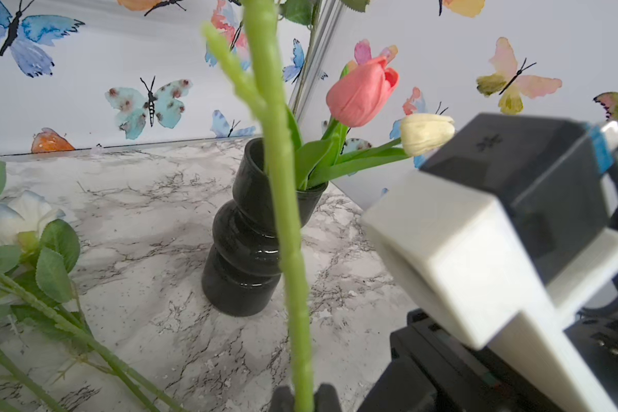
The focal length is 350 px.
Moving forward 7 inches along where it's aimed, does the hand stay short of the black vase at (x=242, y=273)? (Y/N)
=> Y
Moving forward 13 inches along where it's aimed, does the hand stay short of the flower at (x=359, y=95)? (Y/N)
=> N
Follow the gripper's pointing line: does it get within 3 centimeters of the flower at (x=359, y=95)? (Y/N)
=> N
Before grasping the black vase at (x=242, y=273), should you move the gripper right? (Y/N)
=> N
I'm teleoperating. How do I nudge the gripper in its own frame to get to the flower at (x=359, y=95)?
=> right by 1.6 inches, up by 1.8 inches, forward by 6.2 inches
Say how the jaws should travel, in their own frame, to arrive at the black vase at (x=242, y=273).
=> left by 2.2 inches, down by 5.8 inches, forward by 9.6 inches
